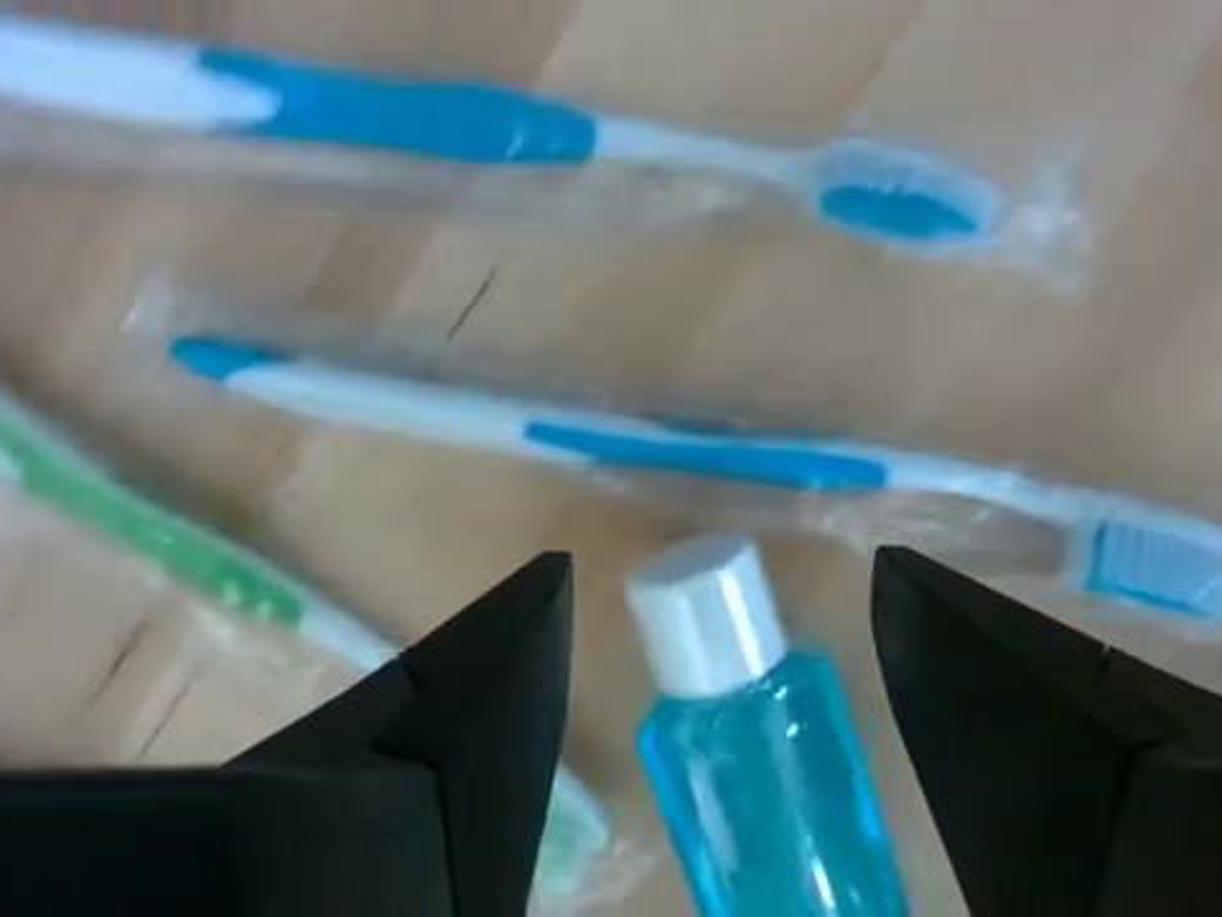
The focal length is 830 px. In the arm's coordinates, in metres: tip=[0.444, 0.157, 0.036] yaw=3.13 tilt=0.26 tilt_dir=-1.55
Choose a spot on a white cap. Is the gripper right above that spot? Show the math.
White cap: pixel (701, 594)
Going straight down, the gripper lands at: (732, 568)
Gap right in the picture ≈ -0.005 m
Gap up in the picture ≈ -0.004 m
Picture right, in the arm's axes = (cos(yaw), sin(yaw)) = (cos(3.13), sin(3.13)) = (-1.000, 0.012)
Picture up, in the arm's axes = (-sin(yaw), cos(yaw)) = (-0.012, -1.000)
Move = gap right × picture right + gap up × picture up = -0.005 × (-1.000, 0.012) + (-0.004) × (-0.012, -1.000) = (0.005, 0.004) m
Goal = tip + move = (0.444, 0.157) + (0.005, 0.004) = (0.449, 0.161) m
Length of the move = √(0.005² + 0.004²) = 0.006 m
Lined up (within 0.02 m)? 0.006 < 0.02, so yes
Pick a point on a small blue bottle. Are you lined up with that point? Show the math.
Small blue bottle: pixel (752, 755)
Going straight down, the gripper lands at: (732, 568)
Gap right in the picture ≈ 0.003 m
Gap up in the picture ≈ -0.030 m
Picture right, in the arm's axes = (cos(yaw), sin(yaw)) = (cos(3.13), sin(3.13)) = (-1.000, 0.012)
Picture up, in the arm's axes = (-sin(yaw), cos(yaw)) = (-0.012, -1.000)
Move = gap right × picture right + gap up × picture up = 0.003 × (-1.000, 0.012) + (-0.030) × (-0.012, -1.000) = (-0.003, 0.030) m
Goal = tip + move = (0.444, 0.157) + (-0.003, 0.030) = (0.441, 0.187) m
Length of the move = √((-0.003)² + 0.030²) = 0.030 m
Lined up (within 0.02 m)? 0.030 ≥ 0.02, so no
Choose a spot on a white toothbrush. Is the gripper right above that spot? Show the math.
White toothbrush: pixel (131, 77)
Going straight down, the gripper lands at: (732, 568)
Gap right in the picture ≈ -0.095 m
Gap up in the picture ≈ 0.075 m
Picture right, in the arm's axes = (cos(yaw), sin(yaw)) = (cos(3.13), sin(3.13)) = (-1.000, 0.012)
Picture up, in the arm's axes = (-sin(yaw), cos(yaw)) = (-0.012, -1.000)
Move = gap right × picture right + gap up × picture up = -0.095 × (-1.000, 0.012) + 0.075 × (-0.012, -1.000) = (0.094, -0.076) m
Goal = tip + move = (0.444, 0.157) + (0.094, -0.076) = (0.538, 0.081) m
Length of the move = √(0.094² + (-0.076)²) = 0.121 m
Lined up (within 0.02 m)? 0.121 ≥ 0.02, so no
